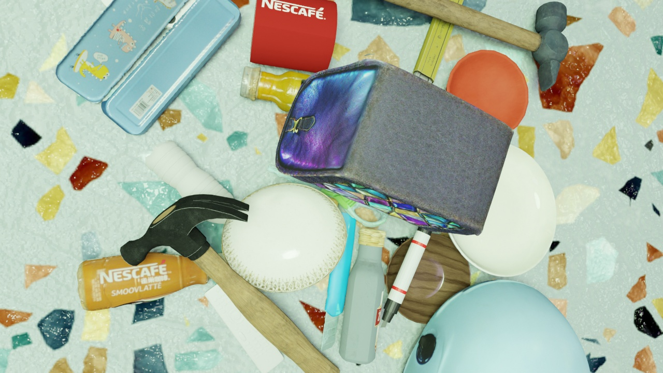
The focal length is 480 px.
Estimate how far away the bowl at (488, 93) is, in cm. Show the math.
Endpoints: (455, 64), (527, 106)
Actual size ≈ 11.7 cm
Apparent size = √((527 − 455)² + (106 − 64)²) = 83 px
Distance = focal length × actual size / apparent size = 480 × 11.7 / 83 = 67.7 cm
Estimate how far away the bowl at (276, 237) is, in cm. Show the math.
Endpoints: (221, 237), (346, 237)
Actual size ≈ 15.3 cm
Apparent size = 346 − 221 = 125 px
Distance = focal length × actual size / apparent size = 480 × 15.3 / 125 = 58.8 cm
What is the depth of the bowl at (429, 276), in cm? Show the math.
Endpoints: (398, 312), (462, 255)
Actual size ≈ 11.5 cm
Apparent size = √((462 − 398)² + (312 − 255)²) = 86 px
Distance = focal length × actual size / apparent size = 480 × 11.5 / 86 = 64.2 cm
